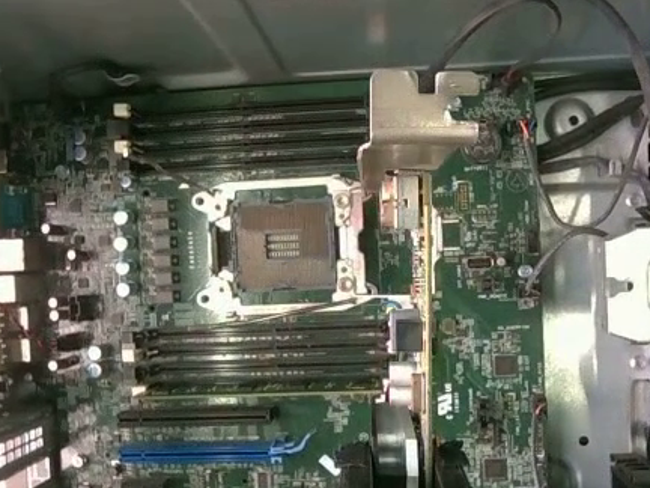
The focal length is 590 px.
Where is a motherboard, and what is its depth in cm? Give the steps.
Position in the image: (232, 311)
Edges: (6, 339), (539, 306)
Size in the image = sqrt((539 - 6)^2 + (339 - 306)^2) = 534 px
Actual size ≈ 30.4 cm
Depth = focal length * actual size / size in the image = 590 * 30.4 / 534 = 33.6 cm
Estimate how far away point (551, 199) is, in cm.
34.4
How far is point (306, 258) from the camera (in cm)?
33.7
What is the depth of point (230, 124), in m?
0.34
